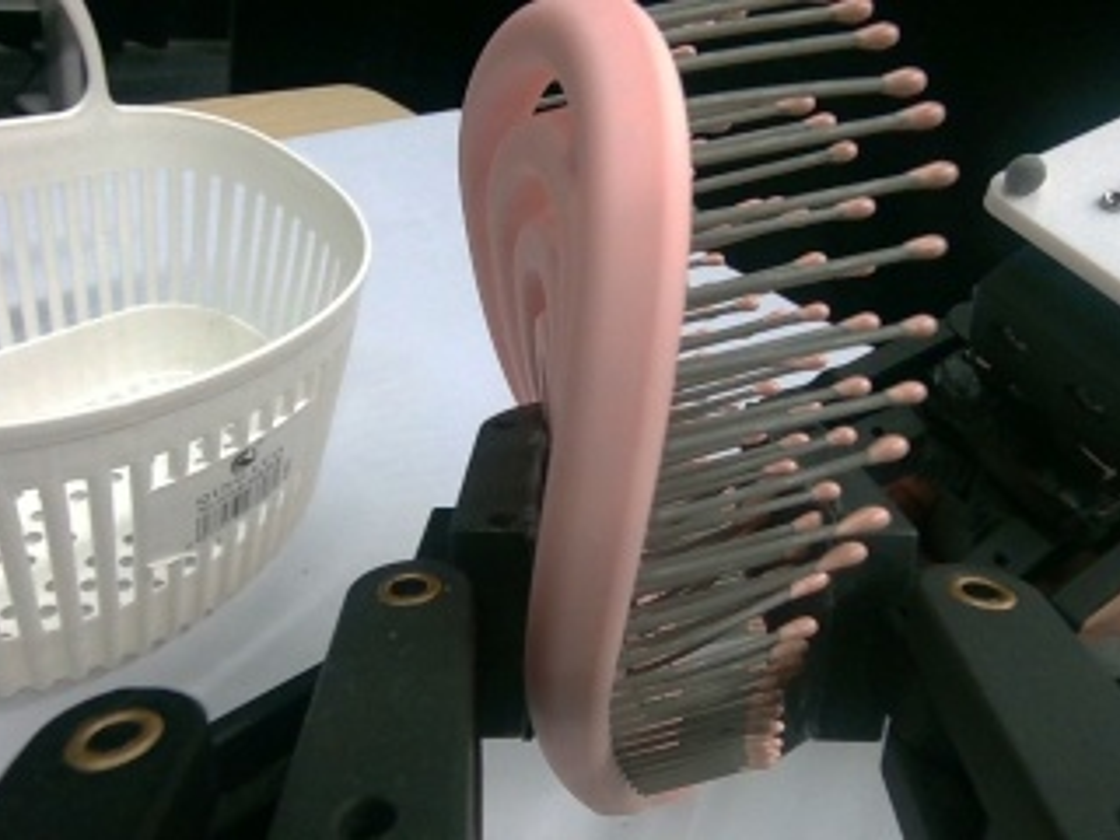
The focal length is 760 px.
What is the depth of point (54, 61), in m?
1.542
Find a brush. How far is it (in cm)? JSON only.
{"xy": [603, 166], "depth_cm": 5.7}
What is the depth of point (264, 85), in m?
1.482
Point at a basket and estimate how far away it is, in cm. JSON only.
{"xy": [103, 257], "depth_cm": 24.6}
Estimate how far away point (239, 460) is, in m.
0.184
